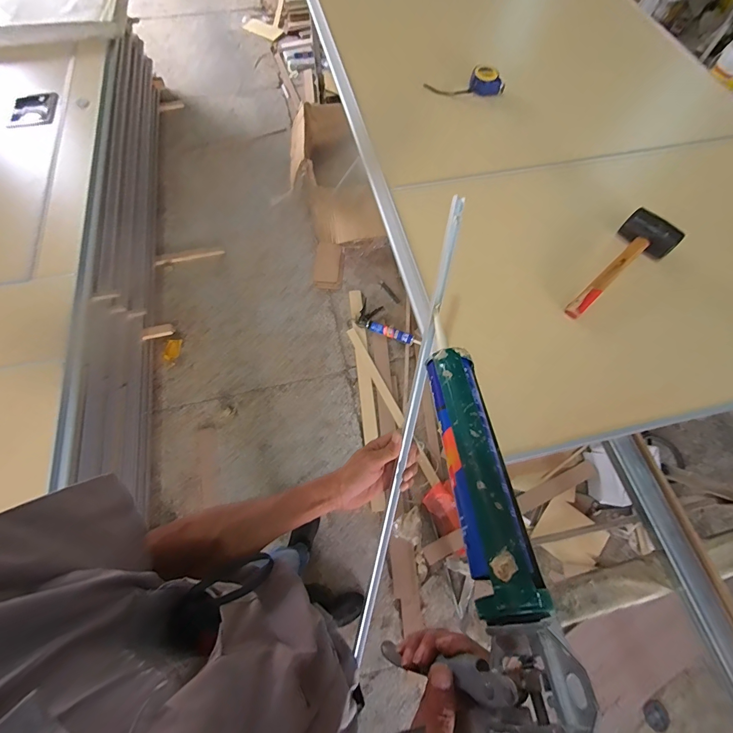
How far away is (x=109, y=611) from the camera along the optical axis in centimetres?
27.2

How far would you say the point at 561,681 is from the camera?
230 millimetres

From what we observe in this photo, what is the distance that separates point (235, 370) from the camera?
1.703m

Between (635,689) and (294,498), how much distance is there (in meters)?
1.656

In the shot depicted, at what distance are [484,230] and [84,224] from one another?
1552 millimetres

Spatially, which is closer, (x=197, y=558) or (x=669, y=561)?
(x=197, y=558)

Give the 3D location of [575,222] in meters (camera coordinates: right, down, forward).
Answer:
(0.501, -0.344, 0.856)

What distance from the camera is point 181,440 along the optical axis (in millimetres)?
1593

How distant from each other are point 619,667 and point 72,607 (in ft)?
5.798

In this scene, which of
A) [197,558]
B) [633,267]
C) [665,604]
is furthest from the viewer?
[665,604]

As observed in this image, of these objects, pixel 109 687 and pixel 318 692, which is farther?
pixel 318 692

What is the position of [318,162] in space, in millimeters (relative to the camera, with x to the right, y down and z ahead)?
(-271, -1156, 2020)

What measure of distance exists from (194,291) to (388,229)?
1.423m

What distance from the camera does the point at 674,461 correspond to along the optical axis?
160.0cm

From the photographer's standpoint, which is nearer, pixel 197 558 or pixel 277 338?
pixel 197 558

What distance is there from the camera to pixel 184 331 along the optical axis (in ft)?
5.851

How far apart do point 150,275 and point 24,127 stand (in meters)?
0.852

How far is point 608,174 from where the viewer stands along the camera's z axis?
3.012 ft

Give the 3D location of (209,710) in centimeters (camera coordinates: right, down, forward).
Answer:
(-9.6, 21.0, 21.8)

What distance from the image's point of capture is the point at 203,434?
1609 mm

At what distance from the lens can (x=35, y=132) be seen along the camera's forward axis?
1702mm

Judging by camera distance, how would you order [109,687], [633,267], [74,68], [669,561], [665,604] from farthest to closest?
[74,68]
[665,604]
[633,267]
[669,561]
[109,687]

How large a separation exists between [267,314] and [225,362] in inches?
12.66
